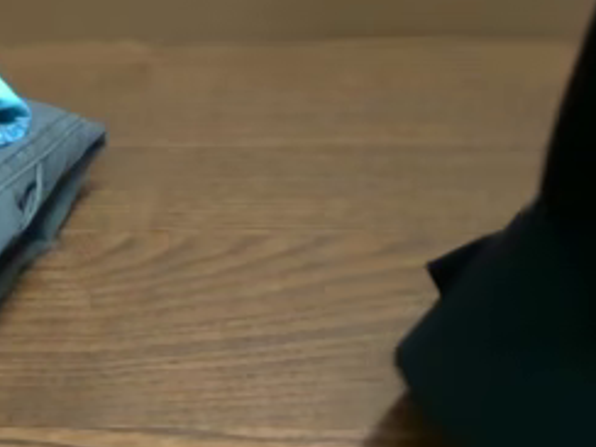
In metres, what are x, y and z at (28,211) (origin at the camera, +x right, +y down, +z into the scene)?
(-0.117, -0.005, 0.330)

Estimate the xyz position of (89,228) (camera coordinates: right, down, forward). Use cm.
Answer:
(-10.8, 0.3, 39.8)

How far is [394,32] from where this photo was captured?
61.2 cm

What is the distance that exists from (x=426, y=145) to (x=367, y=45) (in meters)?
0.145

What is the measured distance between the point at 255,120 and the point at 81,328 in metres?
0.206

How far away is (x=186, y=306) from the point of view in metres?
0.356

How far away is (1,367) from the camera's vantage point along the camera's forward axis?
31.6cm

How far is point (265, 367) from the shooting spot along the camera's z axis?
1.080 feet

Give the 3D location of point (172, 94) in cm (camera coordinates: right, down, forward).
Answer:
(-8.5, -8.7, 52.6)

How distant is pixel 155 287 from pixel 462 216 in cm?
16.6

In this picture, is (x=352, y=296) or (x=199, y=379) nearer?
(x=199, y=379)

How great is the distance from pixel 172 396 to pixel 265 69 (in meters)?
0.305

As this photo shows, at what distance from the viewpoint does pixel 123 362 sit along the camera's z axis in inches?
12.79

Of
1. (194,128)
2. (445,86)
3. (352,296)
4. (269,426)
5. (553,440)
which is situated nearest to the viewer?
(553,440)

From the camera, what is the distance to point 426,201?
43.7cm

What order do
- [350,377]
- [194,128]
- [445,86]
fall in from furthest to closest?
1. [445,86]
2. [194,128]
3. [350,377]

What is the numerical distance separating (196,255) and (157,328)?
0.055m

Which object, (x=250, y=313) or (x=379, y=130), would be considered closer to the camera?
(x=250, y=313)

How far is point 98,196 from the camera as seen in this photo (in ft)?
1.389

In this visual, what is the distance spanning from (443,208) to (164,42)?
10.69 inches

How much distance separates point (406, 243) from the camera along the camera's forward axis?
15.94 inches

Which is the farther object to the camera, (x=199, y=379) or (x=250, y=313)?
(x=250, y=313)

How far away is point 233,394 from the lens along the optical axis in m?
0.316
